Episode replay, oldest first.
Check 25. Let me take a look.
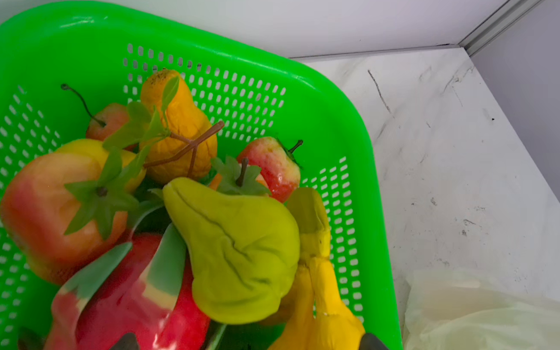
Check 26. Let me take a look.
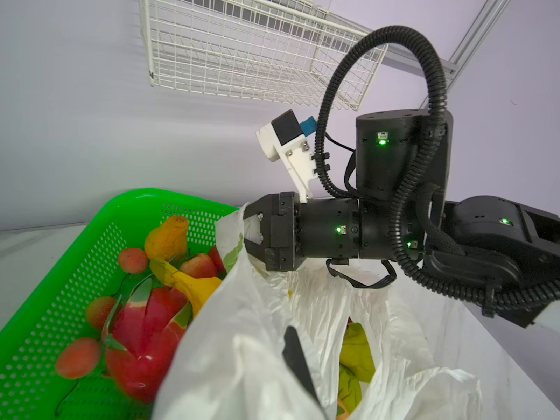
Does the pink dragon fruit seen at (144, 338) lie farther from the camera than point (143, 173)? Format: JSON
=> {"estimate": false}
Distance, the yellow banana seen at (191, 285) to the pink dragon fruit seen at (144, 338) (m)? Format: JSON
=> {"estimate_m": 0.068}
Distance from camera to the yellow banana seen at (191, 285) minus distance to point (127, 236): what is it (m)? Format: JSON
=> {"estimate_m": -0.100}
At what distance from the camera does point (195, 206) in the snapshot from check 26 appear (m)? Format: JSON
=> {"estimate_m": 0.422}
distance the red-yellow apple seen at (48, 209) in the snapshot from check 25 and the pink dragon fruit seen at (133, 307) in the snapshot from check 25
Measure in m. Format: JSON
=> {"estimate_m": 0.060}
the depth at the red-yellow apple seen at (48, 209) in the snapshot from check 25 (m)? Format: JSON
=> {"estimate_m": 0.128}
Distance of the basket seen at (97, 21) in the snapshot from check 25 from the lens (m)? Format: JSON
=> {"estimate_m": 0.188}
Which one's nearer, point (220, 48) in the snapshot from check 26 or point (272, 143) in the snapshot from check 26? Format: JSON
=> {"estimate": "point (272, 143) in the snapshot from check 26"}
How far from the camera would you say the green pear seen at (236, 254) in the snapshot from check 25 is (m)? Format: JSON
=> {"estimate_m": 0.138}
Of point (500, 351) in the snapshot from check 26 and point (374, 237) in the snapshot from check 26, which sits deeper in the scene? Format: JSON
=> {"estimate": "point (500, 351) in the snapshot from check 26"}
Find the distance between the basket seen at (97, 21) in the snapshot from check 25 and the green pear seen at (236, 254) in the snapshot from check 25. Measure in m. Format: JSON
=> {"estimate_m": 0.174}
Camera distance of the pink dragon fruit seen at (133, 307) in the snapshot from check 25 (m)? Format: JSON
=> {"estimate_m": 0.132}
